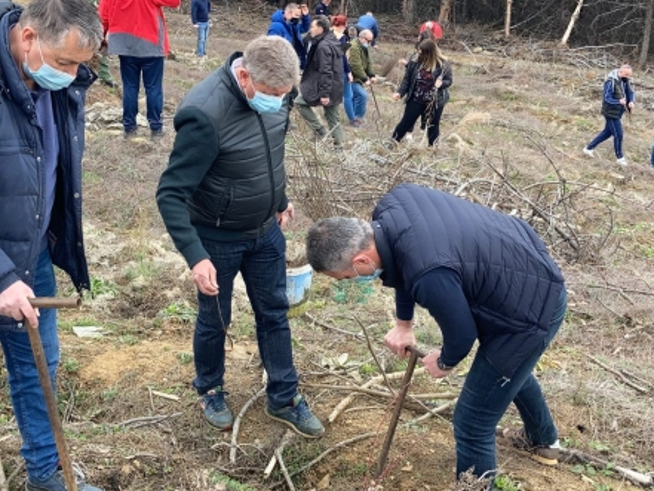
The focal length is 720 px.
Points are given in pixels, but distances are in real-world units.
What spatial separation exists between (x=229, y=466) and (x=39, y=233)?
150 cm

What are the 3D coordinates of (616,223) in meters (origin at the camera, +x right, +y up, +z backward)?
(3.27, 0.25, -8.17)

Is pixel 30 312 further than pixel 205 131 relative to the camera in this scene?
No

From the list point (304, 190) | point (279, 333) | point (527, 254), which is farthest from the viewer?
point (304, 190)

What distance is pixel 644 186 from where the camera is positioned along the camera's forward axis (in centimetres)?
1020

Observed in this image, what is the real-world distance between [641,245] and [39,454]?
667 cm

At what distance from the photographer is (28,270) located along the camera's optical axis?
2379 millimetres

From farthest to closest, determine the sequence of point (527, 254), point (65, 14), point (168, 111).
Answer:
point (168, 111) → point (527, 254) → point (65, 14)

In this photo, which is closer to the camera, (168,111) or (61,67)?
(61,67)

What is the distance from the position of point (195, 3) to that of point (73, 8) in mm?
14184

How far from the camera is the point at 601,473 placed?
3437 mm

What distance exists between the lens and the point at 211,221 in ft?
9.78

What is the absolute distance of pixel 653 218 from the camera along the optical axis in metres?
8.68

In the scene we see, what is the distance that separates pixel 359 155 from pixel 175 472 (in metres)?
5.41

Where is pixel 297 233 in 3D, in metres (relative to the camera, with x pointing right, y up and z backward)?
(-0.26, 0.11, -6.41)

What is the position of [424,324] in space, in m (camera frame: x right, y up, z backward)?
(0.68, -0.55, -5.04)

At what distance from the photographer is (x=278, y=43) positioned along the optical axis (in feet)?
9.21

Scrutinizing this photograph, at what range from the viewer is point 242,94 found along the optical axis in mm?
2817

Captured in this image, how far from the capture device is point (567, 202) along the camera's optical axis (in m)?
7.43

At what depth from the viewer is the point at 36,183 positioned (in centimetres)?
229

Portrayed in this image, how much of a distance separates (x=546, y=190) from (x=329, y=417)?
17.4ft

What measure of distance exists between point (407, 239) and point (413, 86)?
6.79 metres

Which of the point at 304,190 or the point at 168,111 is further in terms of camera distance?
the point at 168,111
